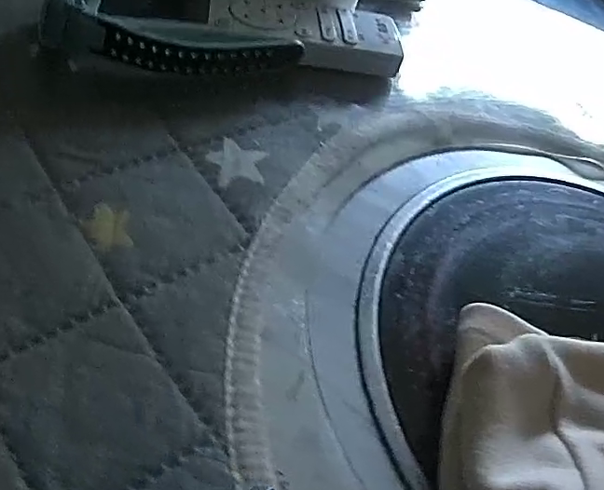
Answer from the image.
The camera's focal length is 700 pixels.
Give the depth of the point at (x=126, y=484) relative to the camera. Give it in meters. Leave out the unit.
0.167

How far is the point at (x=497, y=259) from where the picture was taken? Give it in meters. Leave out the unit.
0.270

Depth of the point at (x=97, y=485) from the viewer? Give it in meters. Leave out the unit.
0.165

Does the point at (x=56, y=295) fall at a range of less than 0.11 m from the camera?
nope

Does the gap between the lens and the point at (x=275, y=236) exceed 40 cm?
nope

